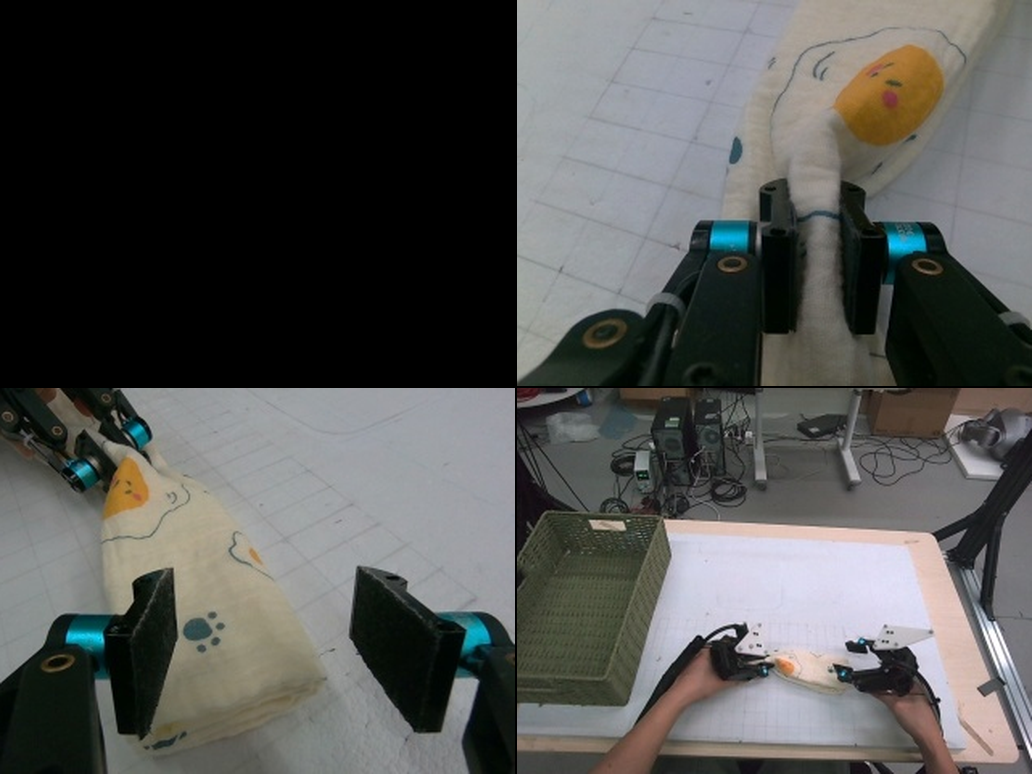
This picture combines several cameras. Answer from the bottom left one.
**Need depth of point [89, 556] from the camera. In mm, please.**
~183 millimetres.

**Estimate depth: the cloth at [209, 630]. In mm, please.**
~120 millimetres.

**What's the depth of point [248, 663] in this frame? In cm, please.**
~12.4 centimetres.

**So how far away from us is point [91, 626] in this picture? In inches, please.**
~3.0 inches.

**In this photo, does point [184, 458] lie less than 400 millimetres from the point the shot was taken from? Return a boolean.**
True

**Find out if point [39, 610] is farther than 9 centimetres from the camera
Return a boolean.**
True

